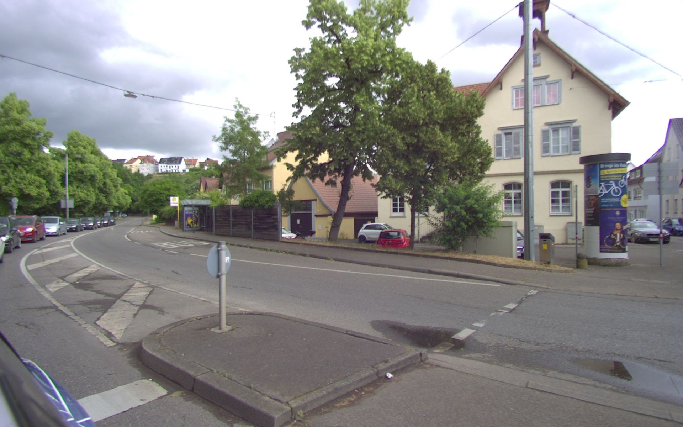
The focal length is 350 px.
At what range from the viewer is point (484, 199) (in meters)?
11.9

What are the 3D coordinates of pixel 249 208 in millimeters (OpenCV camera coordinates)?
(-5257, -231, 21492)

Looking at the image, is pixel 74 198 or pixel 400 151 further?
pixel 74 198

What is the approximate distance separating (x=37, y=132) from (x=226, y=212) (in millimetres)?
34886

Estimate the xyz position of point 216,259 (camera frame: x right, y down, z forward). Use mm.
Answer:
(-4587, 1751, 13552)

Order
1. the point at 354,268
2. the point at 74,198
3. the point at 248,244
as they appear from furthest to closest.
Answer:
the point at 74,198, the point at 248,244, the point at 354,268

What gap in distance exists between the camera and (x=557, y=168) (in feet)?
72.8

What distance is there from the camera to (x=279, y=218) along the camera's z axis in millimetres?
18864

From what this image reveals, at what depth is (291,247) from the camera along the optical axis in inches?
638

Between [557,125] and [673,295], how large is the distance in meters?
18.4

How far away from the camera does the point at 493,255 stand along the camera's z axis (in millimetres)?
13076

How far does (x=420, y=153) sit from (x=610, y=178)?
7037mm

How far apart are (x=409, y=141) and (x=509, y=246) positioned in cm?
510

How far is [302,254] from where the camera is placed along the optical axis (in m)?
13.7

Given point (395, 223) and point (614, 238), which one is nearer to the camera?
point (614, 238)

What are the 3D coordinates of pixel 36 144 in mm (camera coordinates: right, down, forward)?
(-35655, -7819, 42276)

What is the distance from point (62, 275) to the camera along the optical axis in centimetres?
967

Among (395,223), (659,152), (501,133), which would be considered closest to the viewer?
(501,133)

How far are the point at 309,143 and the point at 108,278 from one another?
1095cm

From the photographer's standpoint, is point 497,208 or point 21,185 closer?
point 497,208

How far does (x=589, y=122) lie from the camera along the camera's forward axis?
846 inches

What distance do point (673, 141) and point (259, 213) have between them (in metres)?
46.6

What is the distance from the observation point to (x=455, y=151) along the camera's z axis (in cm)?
1173
